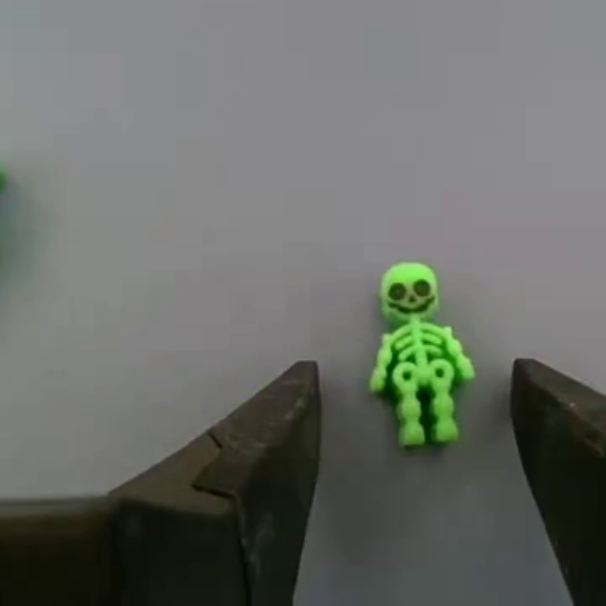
* **the green skeleton at column 421, row 364 lateral offset:** 0.1cm to the right.
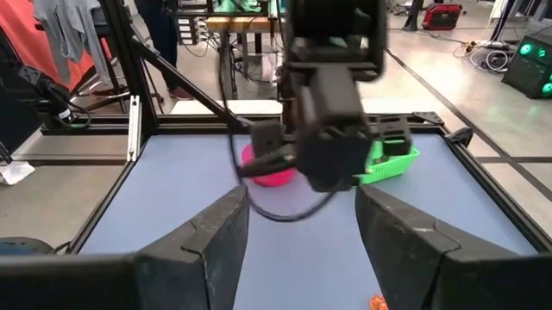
* **the pink bowl at column 277, row 181 lateral offset:** 0.6cm to the left.
